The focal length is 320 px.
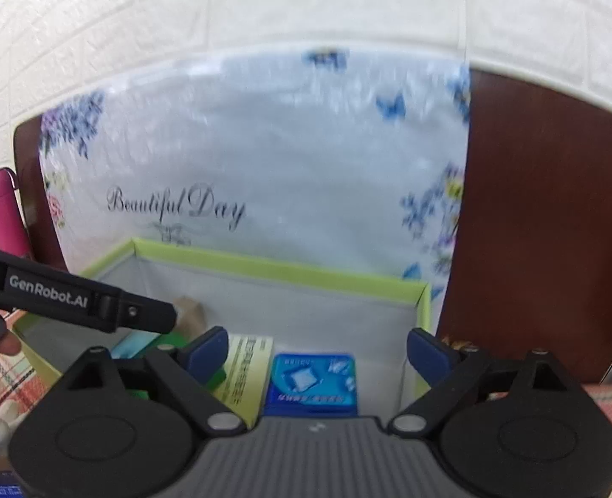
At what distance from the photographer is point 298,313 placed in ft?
0.817

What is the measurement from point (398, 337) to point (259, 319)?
117 millimetres

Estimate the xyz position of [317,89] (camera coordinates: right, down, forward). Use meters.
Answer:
(0.007, -0.105, 0.189)

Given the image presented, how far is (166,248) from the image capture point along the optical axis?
10.66 inches

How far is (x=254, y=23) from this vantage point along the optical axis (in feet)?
0.659

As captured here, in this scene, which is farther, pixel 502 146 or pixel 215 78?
pixel 215 78

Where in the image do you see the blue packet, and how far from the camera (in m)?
(313, 382), 0.171 m

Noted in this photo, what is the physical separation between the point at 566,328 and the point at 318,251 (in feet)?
0.727

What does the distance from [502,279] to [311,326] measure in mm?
154

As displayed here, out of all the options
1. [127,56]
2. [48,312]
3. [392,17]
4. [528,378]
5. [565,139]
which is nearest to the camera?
[528,378]

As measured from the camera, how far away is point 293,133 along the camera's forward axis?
0.205m

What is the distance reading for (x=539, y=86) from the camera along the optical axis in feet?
0.468

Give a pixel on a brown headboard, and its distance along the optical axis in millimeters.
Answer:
[549, 233], 174 millimeters

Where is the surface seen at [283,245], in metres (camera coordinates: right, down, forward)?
(-0.017, -0.003, 0.240)

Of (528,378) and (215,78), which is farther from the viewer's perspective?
(215,78)

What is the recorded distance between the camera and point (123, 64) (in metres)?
0.245

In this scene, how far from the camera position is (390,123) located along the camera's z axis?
18.4cm

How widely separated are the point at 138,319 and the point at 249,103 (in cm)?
15.9

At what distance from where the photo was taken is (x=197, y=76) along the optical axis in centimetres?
20.8

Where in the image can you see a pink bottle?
[3,212]

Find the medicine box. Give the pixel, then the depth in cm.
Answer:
[243, 369], 22.8 cm
